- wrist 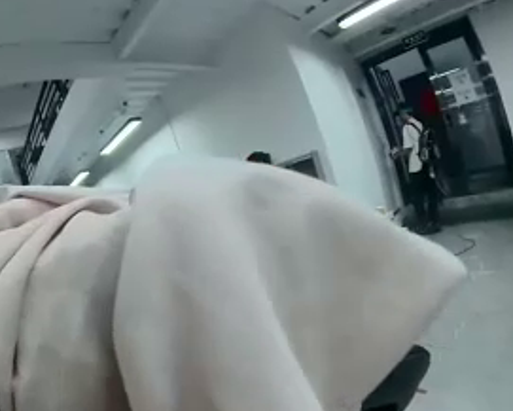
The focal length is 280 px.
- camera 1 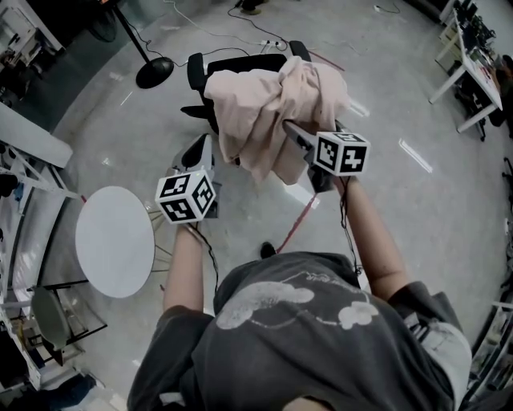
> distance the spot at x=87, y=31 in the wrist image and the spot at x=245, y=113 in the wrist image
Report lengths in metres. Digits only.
1.81
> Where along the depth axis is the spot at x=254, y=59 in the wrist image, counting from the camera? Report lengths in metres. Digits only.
3.14
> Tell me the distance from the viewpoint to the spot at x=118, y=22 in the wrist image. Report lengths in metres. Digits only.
2.22
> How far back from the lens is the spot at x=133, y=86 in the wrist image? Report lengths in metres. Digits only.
3.40
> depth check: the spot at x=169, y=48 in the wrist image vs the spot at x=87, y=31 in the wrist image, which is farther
spot at x=169, y=48 in the wrist image
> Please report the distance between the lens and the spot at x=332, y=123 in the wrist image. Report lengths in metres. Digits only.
3.24
